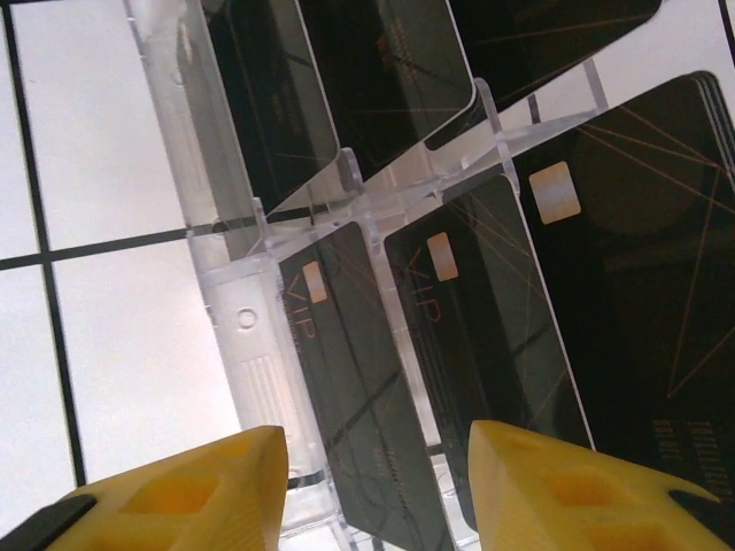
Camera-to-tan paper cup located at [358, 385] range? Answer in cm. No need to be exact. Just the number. Not found
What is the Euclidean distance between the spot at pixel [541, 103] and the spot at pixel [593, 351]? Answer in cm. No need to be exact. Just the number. 13
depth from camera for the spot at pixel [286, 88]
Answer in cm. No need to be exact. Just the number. 12
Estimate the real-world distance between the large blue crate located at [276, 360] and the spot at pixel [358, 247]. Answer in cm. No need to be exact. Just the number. Not visible
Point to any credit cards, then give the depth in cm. [362, 379], 12 cm
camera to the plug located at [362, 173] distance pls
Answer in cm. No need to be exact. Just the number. No plug visible
